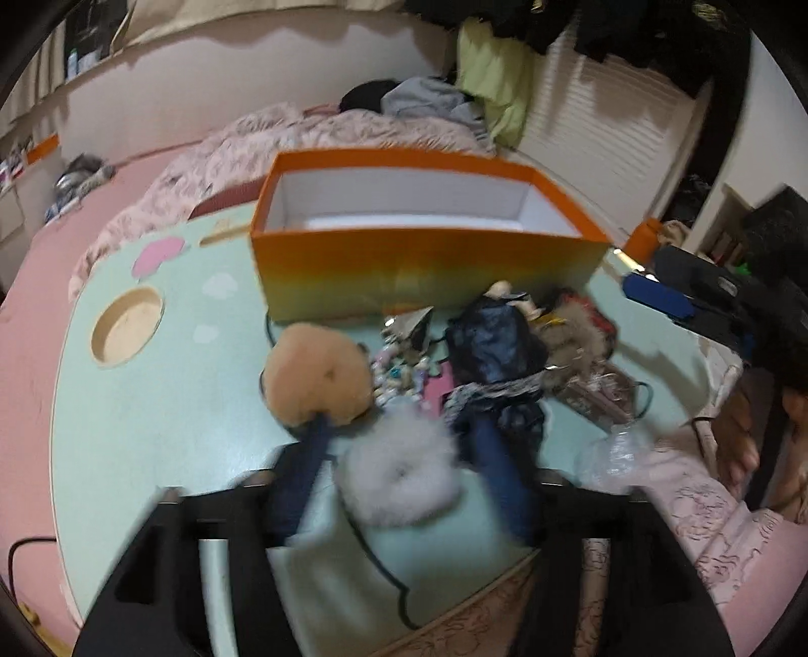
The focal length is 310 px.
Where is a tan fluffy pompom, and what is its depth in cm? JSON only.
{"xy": [316, 371], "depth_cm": 13.3}
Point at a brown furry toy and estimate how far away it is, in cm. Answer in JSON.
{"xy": [580, 339], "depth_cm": 15.5}
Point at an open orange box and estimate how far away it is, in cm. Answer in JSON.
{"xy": [430, 262], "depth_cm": 16.3}
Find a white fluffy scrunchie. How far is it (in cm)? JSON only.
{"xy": [402, 467], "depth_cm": 11.7}
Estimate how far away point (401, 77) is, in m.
1.056
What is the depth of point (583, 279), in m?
0.217
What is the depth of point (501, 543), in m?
0.123
